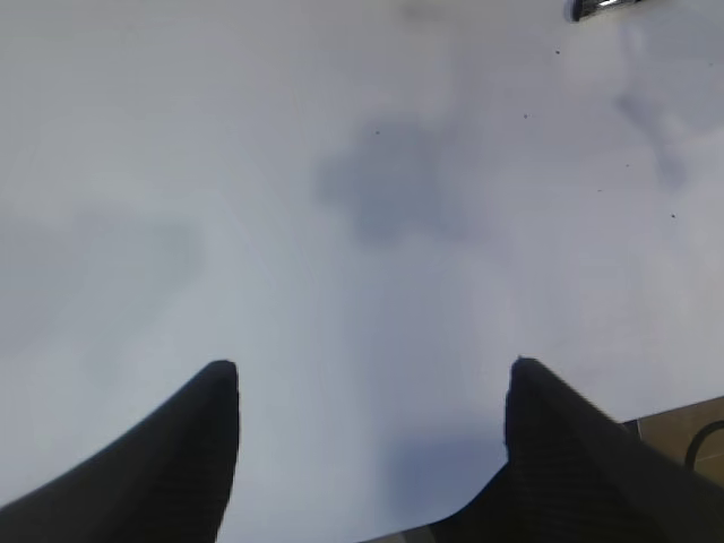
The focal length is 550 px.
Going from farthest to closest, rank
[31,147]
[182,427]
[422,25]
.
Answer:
[422,25], [31,147], [182,427]

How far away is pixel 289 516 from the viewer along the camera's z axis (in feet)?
0.91

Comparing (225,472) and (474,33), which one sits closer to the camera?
(225,472)

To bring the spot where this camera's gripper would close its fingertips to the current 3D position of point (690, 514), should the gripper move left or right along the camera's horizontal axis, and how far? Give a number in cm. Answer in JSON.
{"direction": "right", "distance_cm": 3.6}

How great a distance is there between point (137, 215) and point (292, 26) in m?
0.12

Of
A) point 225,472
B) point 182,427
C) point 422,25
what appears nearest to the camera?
point 182,427

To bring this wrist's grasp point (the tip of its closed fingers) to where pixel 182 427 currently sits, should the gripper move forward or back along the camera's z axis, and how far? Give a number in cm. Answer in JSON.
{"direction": "back", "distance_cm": 3.1}

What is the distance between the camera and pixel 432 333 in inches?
11.47

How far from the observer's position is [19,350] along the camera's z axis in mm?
265

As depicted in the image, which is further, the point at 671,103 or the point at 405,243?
the point at 671,103

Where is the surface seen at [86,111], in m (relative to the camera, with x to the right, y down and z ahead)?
(-0.135, -0.069, 0.274)

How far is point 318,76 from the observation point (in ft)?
0.95

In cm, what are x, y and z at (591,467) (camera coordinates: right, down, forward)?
(3.3, 3.1, 8.0)

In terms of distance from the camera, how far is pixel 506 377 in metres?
0.29

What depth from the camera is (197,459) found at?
95 millimetres

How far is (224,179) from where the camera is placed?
0.28 m

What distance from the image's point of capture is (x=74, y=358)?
0.878 ft

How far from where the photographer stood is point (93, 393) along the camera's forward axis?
10.55 inches

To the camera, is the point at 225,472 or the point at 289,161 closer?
the point at 225,472

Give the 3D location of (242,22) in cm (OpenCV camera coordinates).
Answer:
(-6.2, -11.8, 28.7)

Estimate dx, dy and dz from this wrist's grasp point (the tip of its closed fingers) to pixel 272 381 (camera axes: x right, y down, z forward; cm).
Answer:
(-4.8, 3.3, 15.9)

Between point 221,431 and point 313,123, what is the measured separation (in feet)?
0.69

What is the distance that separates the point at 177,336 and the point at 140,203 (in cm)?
6.8

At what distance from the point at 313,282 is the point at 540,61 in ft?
0.57

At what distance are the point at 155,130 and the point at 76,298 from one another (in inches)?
3.53

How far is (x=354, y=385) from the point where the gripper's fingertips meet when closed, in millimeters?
168

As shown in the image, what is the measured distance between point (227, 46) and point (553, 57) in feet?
0.57
